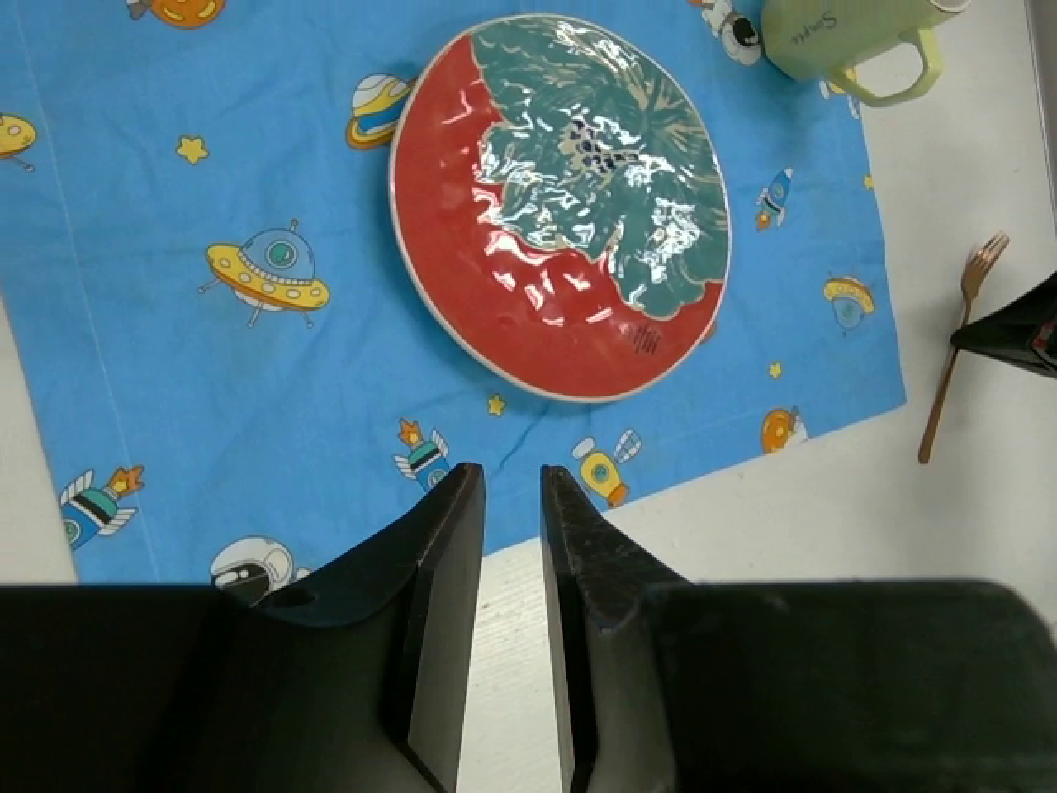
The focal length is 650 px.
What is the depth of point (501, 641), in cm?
36.1
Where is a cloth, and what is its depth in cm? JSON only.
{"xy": [225, 453], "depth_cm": 30.1}
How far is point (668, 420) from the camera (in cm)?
41.2
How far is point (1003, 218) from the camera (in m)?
0.581
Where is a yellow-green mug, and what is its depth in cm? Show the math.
Pixel: (816, 40)
Edge pixels: (767, 53), (940, 53)
Span in pixels = 940 − 767 = 173 px
Real span ≈ 10.9 cm
Depth = focal length × real span / span in pixels = 650 × 10.9 / 173 = 41.0 cm
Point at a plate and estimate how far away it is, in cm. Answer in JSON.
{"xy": [559, 194], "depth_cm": 37.1}
